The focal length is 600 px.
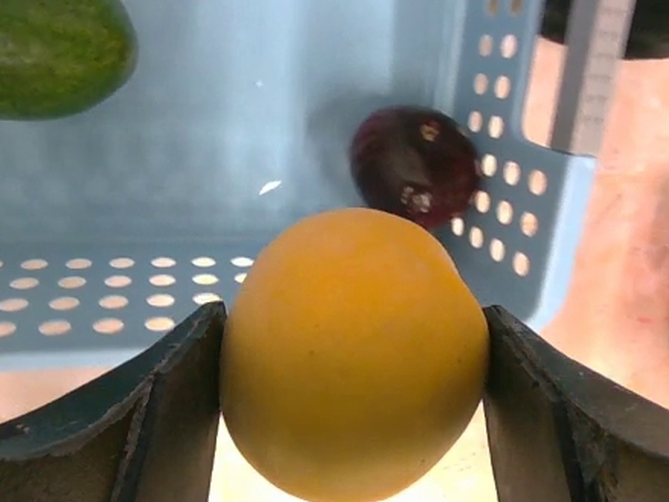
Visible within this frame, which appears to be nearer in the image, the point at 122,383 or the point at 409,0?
the point at 122,383

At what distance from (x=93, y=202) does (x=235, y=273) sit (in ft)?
0.202

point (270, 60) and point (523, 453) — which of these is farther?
point (270, 60)

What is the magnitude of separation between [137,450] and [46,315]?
117 millimetres

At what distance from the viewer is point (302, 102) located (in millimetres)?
237

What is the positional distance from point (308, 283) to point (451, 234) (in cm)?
14.0

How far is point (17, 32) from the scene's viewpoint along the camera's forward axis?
0.158 meters

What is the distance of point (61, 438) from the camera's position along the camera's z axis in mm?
73

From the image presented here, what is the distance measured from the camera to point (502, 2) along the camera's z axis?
0.214m

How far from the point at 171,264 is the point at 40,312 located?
53 mm

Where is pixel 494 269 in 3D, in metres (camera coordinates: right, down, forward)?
(0.059, 0.007, 0.219)

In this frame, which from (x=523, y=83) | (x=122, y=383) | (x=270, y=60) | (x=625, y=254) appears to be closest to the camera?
(x=122, y=383)

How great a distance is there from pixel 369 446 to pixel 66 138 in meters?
0.170

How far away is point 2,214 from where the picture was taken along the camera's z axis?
8.84 inches

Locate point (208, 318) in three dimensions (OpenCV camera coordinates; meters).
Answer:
(-0.029, 0.015, 0.136)

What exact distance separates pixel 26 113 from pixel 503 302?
16.7 centimetres

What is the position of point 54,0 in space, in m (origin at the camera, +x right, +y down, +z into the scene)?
(-0.075, -0.067, 0.159)

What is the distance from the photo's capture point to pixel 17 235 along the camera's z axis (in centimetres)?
22.9

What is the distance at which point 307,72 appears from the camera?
233 mm

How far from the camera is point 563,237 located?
0.190 m

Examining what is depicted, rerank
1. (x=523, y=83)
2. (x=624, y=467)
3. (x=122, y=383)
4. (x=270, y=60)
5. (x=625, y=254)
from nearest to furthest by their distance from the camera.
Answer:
(x=624, y=467) < (x=122, y=383) < (x=523, y=83) < (x=270, y=60) < (x=625, y=254)

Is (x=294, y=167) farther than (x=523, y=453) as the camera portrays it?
Yes

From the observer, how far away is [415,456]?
116mm
